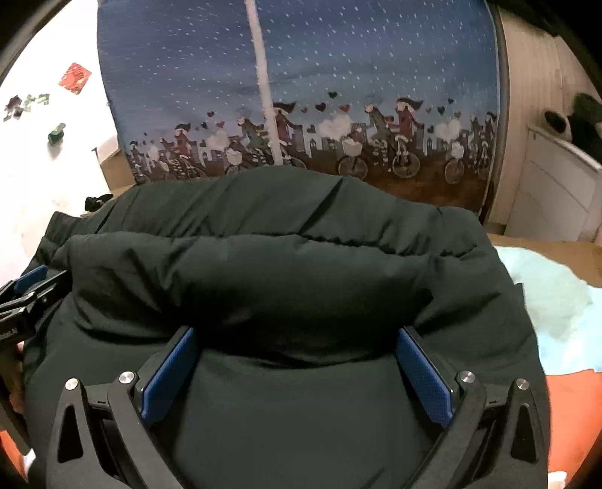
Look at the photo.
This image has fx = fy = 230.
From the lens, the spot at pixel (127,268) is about 10.7 cm away.
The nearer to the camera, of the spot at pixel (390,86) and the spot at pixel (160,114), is the spot at pixel (390,86).
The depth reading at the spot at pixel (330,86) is 49.5 cm.
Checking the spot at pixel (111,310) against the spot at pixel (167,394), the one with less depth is the spot at pixel (167,394).
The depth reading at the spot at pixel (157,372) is 6.9 cm.
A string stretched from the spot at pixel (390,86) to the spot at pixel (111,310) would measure 72.7 cm.
